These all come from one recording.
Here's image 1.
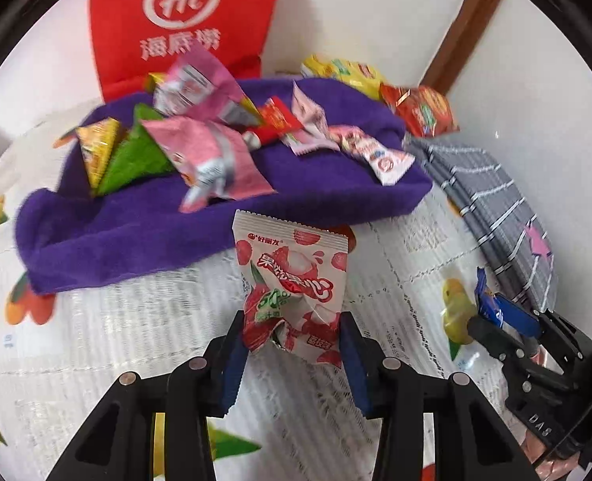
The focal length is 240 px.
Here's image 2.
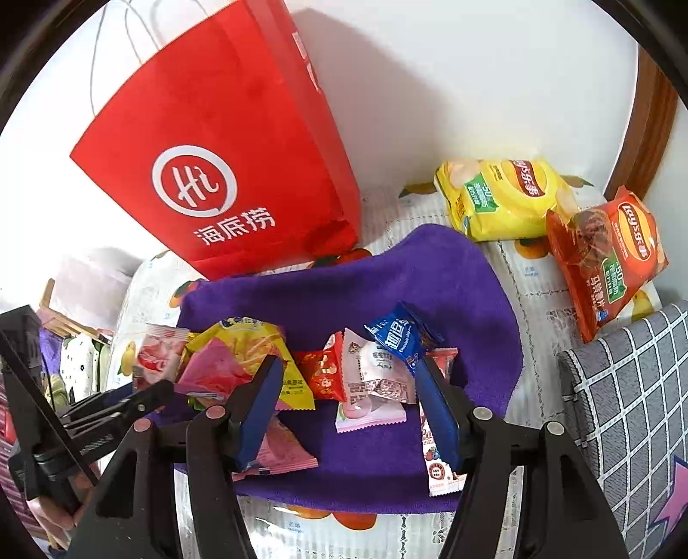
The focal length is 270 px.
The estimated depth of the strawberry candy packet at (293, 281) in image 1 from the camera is 0.116 m.
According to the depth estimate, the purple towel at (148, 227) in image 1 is 0.122 m from the camera.
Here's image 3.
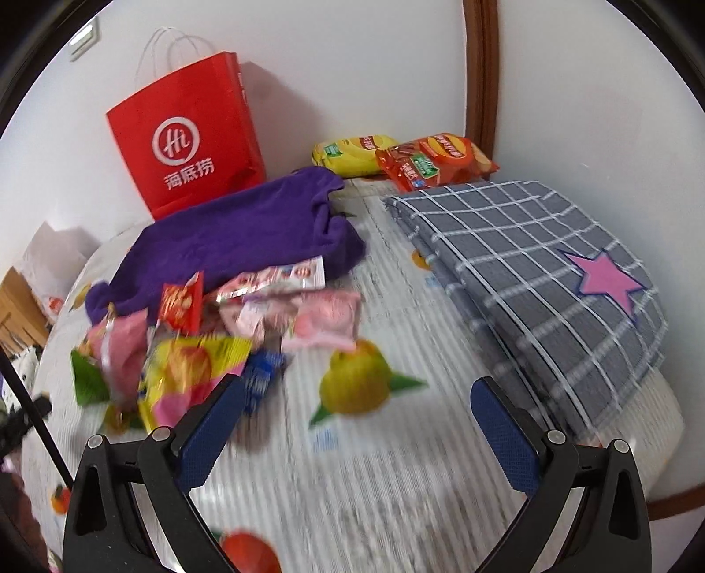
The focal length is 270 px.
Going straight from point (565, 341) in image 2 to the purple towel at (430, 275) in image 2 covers 0.149 m.
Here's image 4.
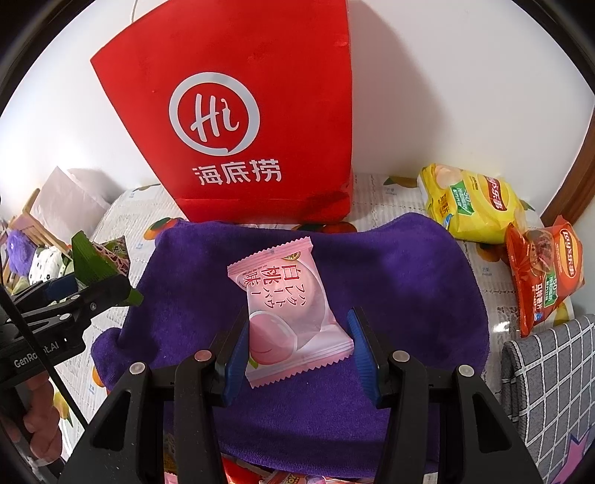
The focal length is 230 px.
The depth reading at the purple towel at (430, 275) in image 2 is 0.223 m.
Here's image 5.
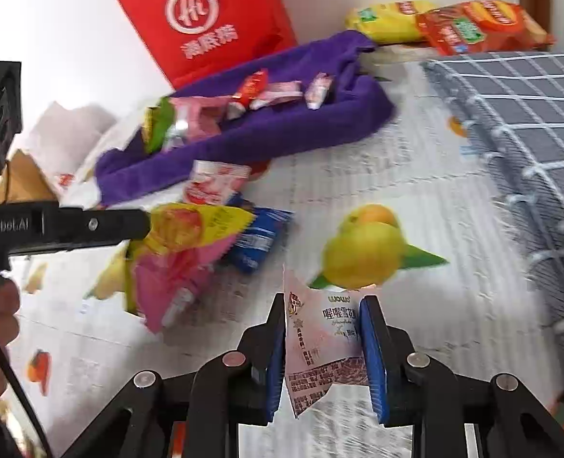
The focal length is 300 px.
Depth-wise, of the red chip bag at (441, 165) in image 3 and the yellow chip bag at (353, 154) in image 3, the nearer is the red chip bag.
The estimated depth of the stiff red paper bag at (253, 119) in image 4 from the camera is 0.156 m.
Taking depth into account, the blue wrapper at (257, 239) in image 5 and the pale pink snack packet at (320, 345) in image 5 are 0.114 m apart.
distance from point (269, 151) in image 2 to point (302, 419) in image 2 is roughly 0.222 m
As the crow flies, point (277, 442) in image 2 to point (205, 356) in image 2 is 0.089 m.
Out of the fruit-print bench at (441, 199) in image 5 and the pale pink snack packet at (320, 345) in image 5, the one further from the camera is the fruit-print bench.
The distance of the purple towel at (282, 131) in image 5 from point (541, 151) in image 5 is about 0.206 m.
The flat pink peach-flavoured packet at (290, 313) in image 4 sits 0.112 m from the camera.
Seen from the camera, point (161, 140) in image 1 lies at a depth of 0.145 m.
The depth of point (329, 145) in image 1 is 0.221 m.
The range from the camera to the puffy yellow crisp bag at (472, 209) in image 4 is 0.206 m.
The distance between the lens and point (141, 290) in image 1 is 0.134 m.
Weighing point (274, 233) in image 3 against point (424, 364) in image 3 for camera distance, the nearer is point (424, 364) in image 3.
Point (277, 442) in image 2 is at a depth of 0.183 m.
